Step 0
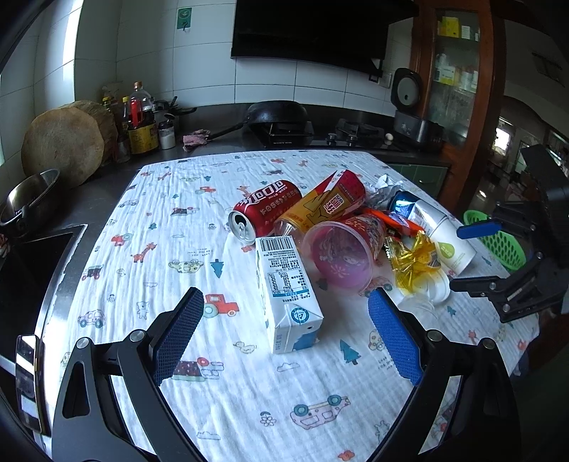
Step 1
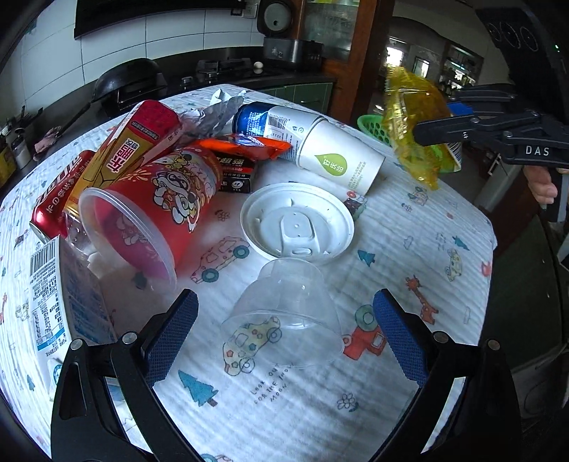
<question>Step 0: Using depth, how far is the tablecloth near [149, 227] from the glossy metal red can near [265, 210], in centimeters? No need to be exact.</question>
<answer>Just about 22 cm.</answer>
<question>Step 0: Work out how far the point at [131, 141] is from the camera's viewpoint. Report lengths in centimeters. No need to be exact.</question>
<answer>Looks like 62 cm.</answer>
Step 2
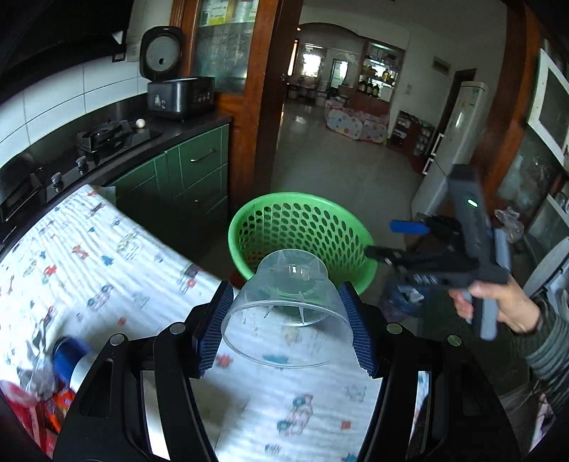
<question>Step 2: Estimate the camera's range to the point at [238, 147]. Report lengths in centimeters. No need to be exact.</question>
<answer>Somewhere near 105 cm.</answer>
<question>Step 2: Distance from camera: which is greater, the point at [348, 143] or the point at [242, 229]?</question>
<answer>The point at [348, 143], I'd say.</answer>
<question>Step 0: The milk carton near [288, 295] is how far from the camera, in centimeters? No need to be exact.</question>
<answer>The milk carton near [288, 295] sits about 18 cm away.</answer>
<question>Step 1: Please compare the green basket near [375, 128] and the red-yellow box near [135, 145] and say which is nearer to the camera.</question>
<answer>The red-yellow box is closer.</answer>
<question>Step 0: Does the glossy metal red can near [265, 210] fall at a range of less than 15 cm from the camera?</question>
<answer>No.</answer>
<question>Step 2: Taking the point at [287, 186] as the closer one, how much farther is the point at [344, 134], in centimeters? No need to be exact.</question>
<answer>154 cm behind.</answer>
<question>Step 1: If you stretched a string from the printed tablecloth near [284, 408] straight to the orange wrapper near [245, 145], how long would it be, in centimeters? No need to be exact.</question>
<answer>That's roughly 22 cm.</answer>
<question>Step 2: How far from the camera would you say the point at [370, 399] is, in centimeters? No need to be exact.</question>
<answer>About 18 cm.</answer>
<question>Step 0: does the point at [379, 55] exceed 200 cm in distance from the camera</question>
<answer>No.</answer>
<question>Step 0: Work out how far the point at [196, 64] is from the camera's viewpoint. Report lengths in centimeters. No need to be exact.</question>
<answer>It's 80 cm away.</answer>
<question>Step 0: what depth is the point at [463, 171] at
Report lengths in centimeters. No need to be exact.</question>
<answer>96 cm.</answer>
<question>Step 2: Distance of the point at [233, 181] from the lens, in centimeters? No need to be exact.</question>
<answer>Looks like 119 cm.</answer>
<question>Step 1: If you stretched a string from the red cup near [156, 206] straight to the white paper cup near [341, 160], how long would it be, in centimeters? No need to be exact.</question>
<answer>Somewhere around 17 cm.</answer>
